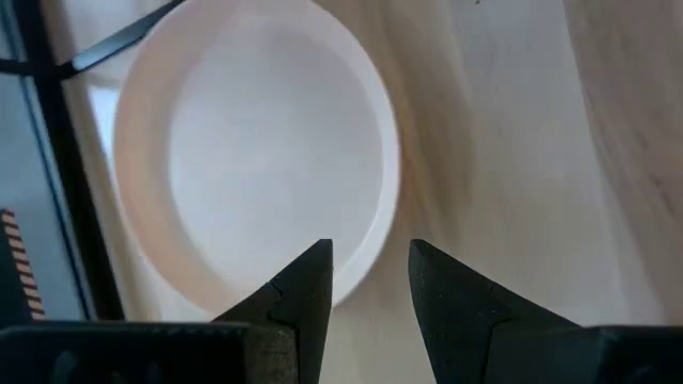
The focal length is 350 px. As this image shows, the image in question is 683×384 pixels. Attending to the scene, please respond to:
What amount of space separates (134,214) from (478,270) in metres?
0.21

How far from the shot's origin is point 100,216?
10.36 inches

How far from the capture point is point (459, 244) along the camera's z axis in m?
0.17

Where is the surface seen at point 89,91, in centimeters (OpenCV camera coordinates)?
(-18.7, -7.6, 25.2)

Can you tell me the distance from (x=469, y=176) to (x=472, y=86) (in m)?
0.04

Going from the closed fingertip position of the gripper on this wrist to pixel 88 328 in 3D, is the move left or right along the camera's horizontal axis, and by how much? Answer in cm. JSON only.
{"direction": "left", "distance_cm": 3.6}

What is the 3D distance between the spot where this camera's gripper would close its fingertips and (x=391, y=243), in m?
0.08

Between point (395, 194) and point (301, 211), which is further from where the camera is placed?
point (301, 211)

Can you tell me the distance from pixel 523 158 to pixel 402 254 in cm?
7.6

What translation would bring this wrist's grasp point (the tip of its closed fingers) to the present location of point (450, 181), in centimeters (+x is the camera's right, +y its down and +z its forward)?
(4.4, -2.6, 6.4)

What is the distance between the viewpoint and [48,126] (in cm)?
24.9

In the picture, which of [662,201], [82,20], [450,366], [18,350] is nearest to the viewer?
[18,350]

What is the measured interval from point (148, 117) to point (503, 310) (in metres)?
0.24

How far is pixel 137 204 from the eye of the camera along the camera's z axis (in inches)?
9.00

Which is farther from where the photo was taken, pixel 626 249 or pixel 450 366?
pixel 626 249

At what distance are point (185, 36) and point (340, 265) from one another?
0.546 ft

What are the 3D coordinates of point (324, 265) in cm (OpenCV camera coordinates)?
(-0.5, 1.7, 8.5)

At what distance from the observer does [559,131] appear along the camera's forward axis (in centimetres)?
15.4

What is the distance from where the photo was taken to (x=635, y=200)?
148 millimetres

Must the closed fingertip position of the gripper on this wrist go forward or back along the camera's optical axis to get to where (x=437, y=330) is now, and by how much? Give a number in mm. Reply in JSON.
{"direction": "back", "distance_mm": 27}

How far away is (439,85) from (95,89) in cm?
24.3

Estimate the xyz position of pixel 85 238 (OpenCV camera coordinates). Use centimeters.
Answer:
(-19.3, 3.3, 25.6)

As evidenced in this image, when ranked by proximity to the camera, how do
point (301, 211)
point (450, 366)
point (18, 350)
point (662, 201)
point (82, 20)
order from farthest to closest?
point (82, 20)
point (301, 211)
point (662, 201)
point (450, 366)
point (18, 350)

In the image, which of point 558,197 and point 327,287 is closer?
point 327,287

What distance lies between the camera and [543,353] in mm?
47

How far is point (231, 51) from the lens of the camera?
206 mm

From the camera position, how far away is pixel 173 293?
24.8 cm
